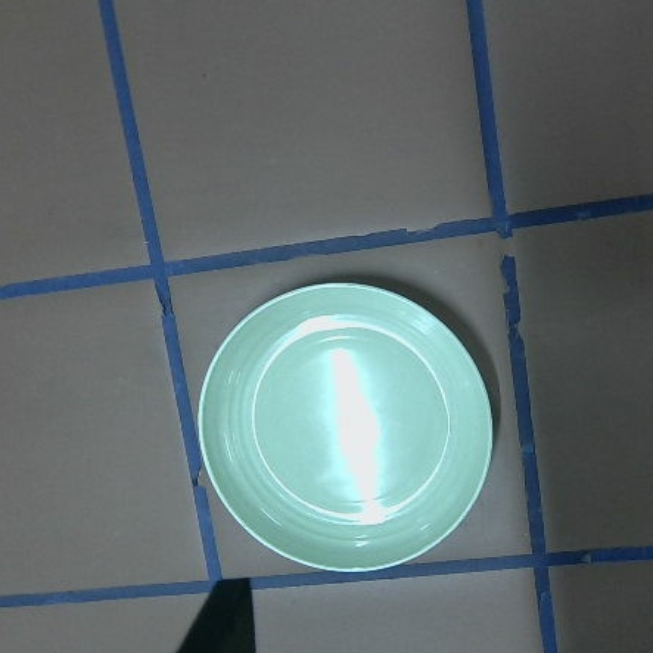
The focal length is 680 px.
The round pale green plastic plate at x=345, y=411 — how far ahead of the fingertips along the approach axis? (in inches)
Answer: 12.5 inches from the fingertips.
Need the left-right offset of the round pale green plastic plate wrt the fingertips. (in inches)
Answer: Around 2.1 inches to the left.
